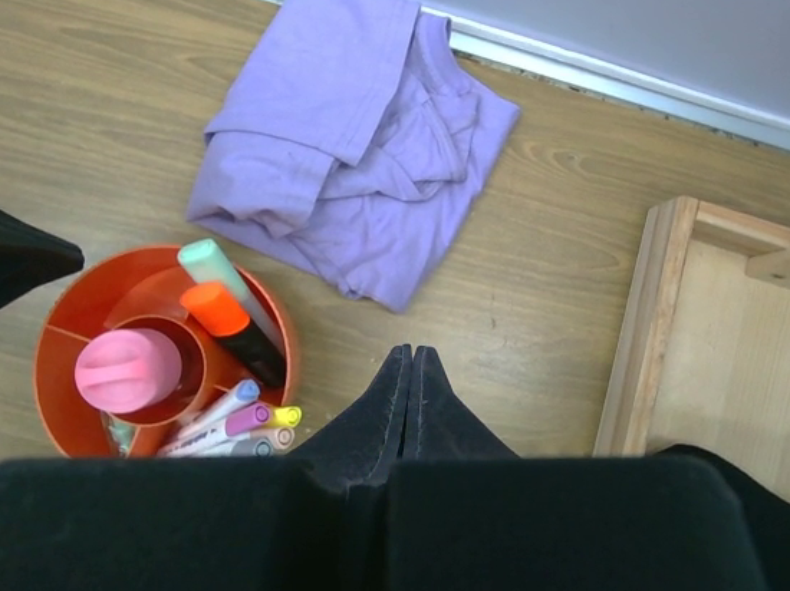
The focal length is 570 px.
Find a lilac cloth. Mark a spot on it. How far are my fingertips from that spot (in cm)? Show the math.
Where the fingertips would meet: pixel (414, 360), depth ≈ 14.9 cm
Lilac cloth: pixel (355, 142), depth ≈ 40.8 cm
Forward = object depth - fingertip depth = 40.8 - 14.9 = 25.9 cm
Right of the fingertips ≈ -5.3 cm
Down from the fingertips ≈ -12.3 cm
Straight-line distance = sqrt(forward^2 + right^2 + down^2) = sqrt(25.9^2 + (-5.3)^2 + (-12.3)^2) = 29.2 cm
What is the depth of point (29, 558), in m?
0.03
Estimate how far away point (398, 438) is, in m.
0.09
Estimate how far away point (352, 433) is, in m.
0.09
